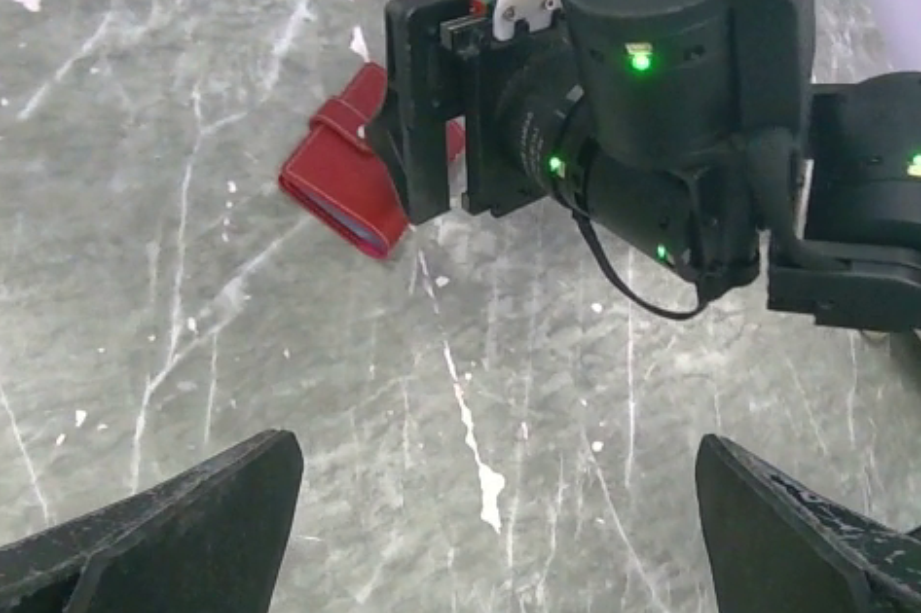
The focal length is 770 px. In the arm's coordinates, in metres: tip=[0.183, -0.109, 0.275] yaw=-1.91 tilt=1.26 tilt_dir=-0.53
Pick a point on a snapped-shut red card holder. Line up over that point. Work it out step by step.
Snapped-shut red card holder: pixel (335, 174)
Spot straight below the gripper: (255, 548)
Gap right in the image: about 0.014 m
Gap up in the image: about 0.201 m
Image right, in the arm's axes = (cos(yaw), sin(yaw)) = (cos(-1.91), sin(-1.91)) = (-0.333, -0.943)
Image up, in the arm's axes = (-sin(yaw), cos(yaw)) = (0.943, -0.333)
Move = gap right * image right + gap up * image up = 0.014 * (-0.333, -0.943) + 0.201 * (0.943, -0.333) = (0.185, -0.080) m
Target = tip + move = (0.183, -0.109) + (0.185, -0.080) = (0.368, -0.189) m
Distance to move = sqrt(0.185^2 + (-0.080)^2) = 0.202 m
Already lined up (within 0.02 m)? 0.202 >= 0.02, so no
